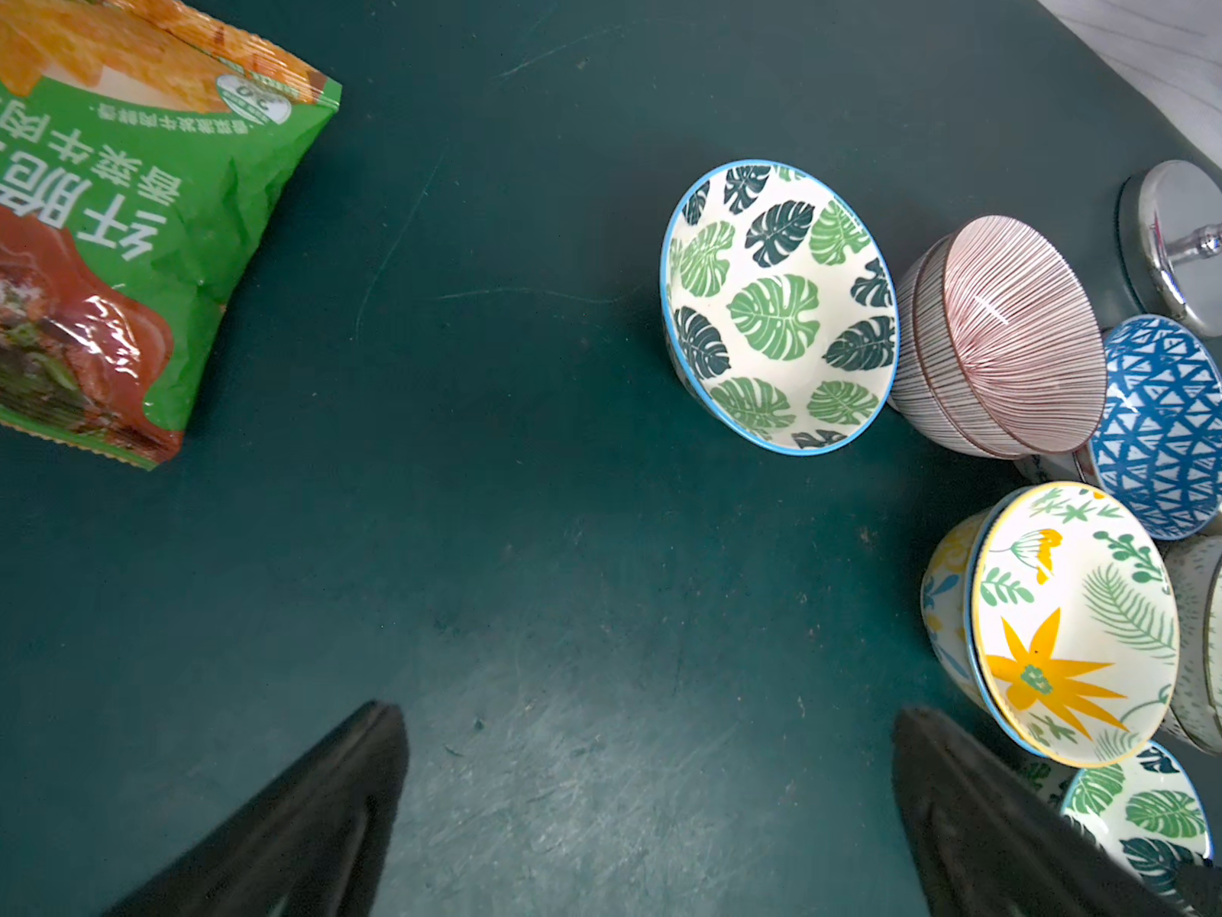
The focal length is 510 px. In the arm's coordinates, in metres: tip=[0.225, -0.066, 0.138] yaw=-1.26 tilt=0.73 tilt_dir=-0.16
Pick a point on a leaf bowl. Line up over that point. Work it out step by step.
Leaf bowl: at (776, 278)
Where the gripper would land: (534, 625)
Error right in the image ≈ 0.116 m
Error up in the image ≈ 0.156 m
Image right, in the arm's axes = (cos(yaw), sin(yaw)) = (cos(-1.26), sin(-1.26)) = (0.306, -0.952)
Image up, in the arm's axes = (-sin(yaw), cos(yaw)) = (0.952, 0.306)
Move = error right * image right + error up * image up = 0.116 * (0.306, -0.952) + 0.156 * (0.952, 0.306) = (0.184, -0.063) m
Target = tip + move = (0.225, -0.066) + (0.184, -0.063) = (0.409, -0.129) m
Distance to move = sqrt(0.184^2 + (-0.063)^2) = 0.194 m
Lined up before moving (within 0.02 m)? 0.194 >= 0.02, so no
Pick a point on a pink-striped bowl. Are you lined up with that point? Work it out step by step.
Pink-striped bowl: at (1005, 329)
Where the gripper would land: (534, 625)
Error right in the image ≈ 0.254 m
Error up in the image ≈ 0.140 m
Image right, in the arm's axes = (cos(yaw), sin(yaw)) = (cos(-1.26), sin(-1.26)) = (0.306, -0.952)
Image up, in the arm's axes = (-sin(yaw), cos(yaw)) = (0.952, 0.306)
Move = error right * image right + error up * image up = 0.254 * (0.306, -0.952) + 0.140 * (0.952, 0.306) = (0.211, -0.199) m
Target = tip + move = (0.225, -0.066) + (0.211, -0.199) = (0.436, -0.265) m
Distance to move = sqrt(0.211^2 + (-0.199)^2) = 0.290 m
Lined up (within 0.02 m)? 0.290 >= 0.02, so no
